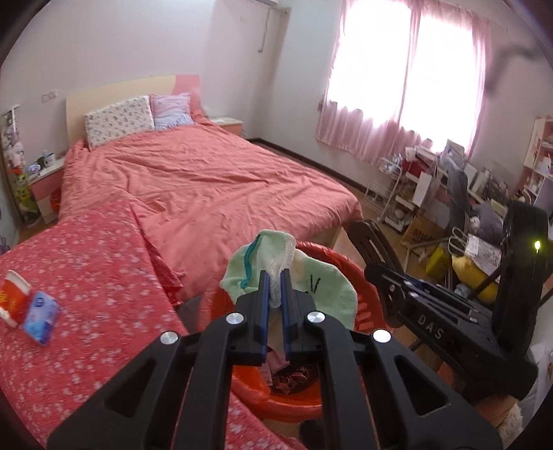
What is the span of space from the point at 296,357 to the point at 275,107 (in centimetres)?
308.5

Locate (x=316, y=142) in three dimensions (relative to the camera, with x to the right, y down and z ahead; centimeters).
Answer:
(51.6, -104.4, 247.0)

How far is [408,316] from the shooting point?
99mm

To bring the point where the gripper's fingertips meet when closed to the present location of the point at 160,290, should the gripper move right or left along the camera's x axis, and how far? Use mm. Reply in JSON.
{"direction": "left", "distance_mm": 148}

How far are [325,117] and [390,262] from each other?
246.6 centimetres

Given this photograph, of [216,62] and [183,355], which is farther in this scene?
[216,62]

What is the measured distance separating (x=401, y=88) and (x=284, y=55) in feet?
5.345

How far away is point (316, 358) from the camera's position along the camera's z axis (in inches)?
2.58

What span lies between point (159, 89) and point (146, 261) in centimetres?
212.4

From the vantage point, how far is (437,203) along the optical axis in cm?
135.8

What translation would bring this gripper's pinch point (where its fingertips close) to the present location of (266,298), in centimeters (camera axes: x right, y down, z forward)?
(-0.4, -0.2, -3.7)

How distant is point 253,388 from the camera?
0.583 feet

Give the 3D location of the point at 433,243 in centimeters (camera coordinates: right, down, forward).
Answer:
(133.2, 14.0, 142.4)

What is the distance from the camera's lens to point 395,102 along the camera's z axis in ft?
5.146

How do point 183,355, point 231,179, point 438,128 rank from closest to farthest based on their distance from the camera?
1. point 183,355
2. point 231,179
3. point 438,128

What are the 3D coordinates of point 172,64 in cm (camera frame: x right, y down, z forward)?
(-106.5, -168.3, 153.7)

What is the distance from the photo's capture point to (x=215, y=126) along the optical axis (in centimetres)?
180.8

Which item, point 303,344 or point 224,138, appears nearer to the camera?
point 303,344

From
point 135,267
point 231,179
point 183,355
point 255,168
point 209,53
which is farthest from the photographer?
point 209,53

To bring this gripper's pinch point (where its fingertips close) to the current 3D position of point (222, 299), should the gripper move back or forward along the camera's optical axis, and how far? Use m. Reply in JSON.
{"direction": "forward", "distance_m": 0.146}

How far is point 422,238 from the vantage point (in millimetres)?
1498

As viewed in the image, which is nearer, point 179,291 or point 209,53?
point 179,291

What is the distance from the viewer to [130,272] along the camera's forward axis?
246mm

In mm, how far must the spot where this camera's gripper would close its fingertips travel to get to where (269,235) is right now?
34

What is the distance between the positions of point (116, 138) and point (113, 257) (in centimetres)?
172.8

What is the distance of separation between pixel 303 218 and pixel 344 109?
183.7 centimetres

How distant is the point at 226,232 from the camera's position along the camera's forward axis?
0.699 meters
